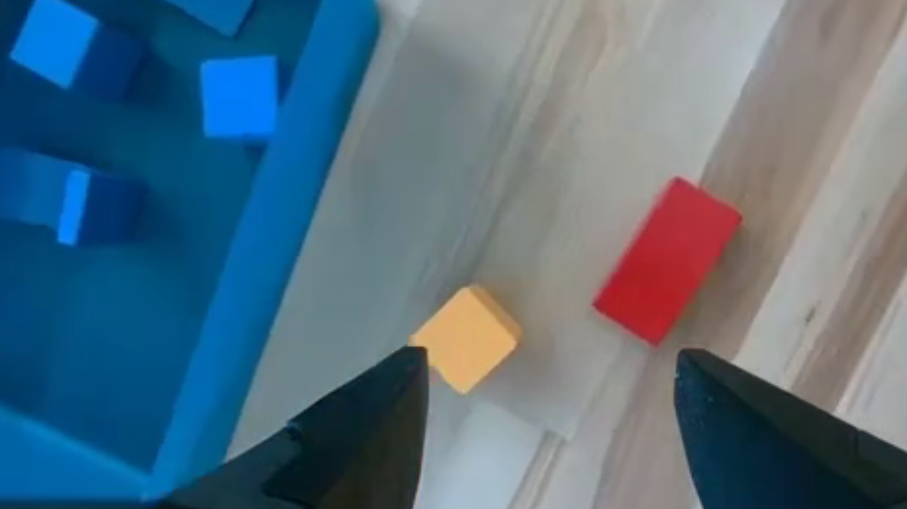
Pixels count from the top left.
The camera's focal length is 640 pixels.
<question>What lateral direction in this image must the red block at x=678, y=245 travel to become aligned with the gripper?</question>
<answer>left</answer>
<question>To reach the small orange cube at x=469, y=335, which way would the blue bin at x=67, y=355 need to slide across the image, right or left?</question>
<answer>right</answer>
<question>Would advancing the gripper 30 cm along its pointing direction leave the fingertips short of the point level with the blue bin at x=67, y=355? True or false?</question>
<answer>false</answer>
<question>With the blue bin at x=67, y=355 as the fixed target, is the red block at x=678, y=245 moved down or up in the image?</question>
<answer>down</answer>
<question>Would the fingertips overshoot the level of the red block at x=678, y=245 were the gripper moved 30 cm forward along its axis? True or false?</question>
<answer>true</answer>
